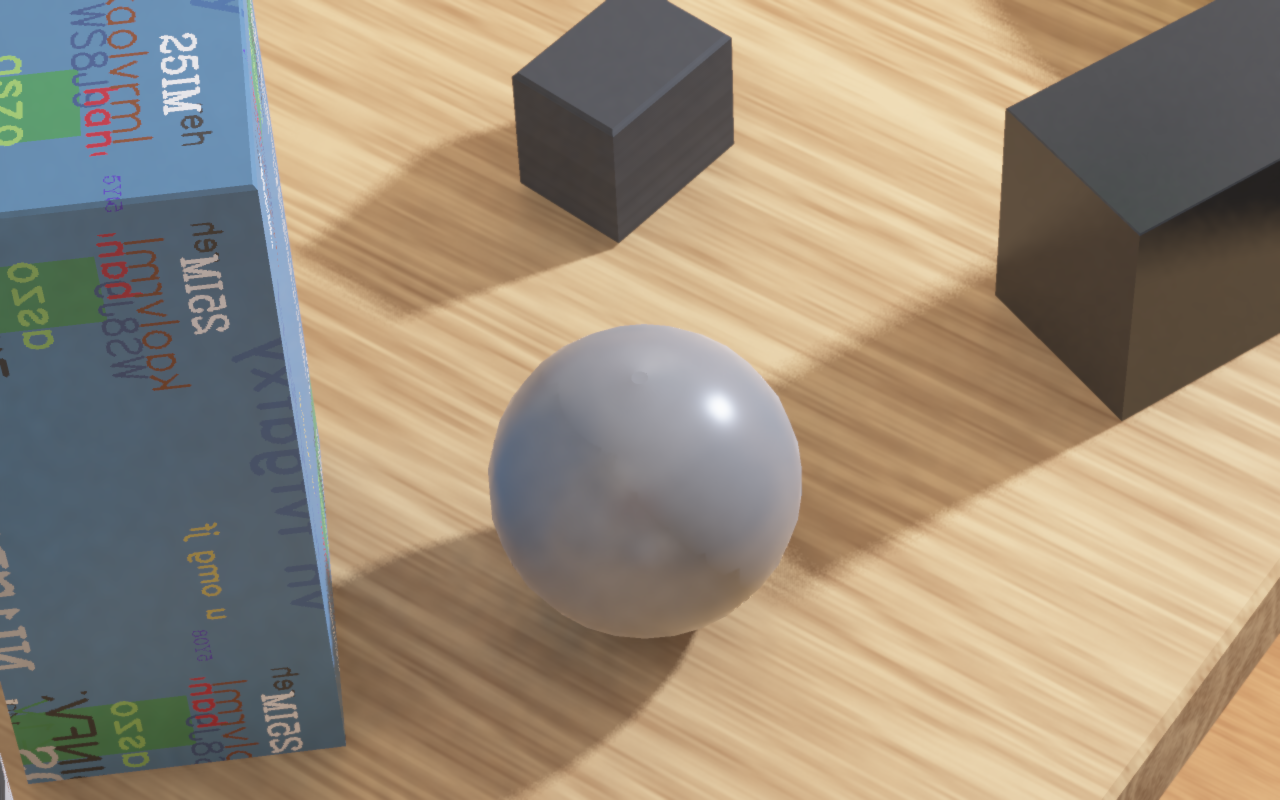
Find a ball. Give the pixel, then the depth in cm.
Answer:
(645, 481), 77.3 cm

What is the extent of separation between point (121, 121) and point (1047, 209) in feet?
0.79

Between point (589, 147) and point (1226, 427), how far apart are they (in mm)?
159

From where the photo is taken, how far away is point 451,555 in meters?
0.84

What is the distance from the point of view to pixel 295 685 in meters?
0.79

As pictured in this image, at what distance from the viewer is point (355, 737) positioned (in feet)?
2.64

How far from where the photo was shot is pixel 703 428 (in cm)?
77.7

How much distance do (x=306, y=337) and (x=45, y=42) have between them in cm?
19.1

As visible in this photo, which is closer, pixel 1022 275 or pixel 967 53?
pixel 1022 275

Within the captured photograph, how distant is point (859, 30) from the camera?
0.94 metres

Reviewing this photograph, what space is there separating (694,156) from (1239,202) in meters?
0.14

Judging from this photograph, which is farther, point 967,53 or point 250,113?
point 967,53

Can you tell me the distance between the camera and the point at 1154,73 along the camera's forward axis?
33.09 inches

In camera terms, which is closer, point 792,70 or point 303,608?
point 303,608

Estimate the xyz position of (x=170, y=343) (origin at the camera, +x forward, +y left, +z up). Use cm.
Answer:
(70.2, 8.7, 1.0)

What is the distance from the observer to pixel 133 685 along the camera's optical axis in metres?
0.78

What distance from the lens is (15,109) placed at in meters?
0.69

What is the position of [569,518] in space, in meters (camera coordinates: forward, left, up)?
(0.777, 0.014, -0.024)
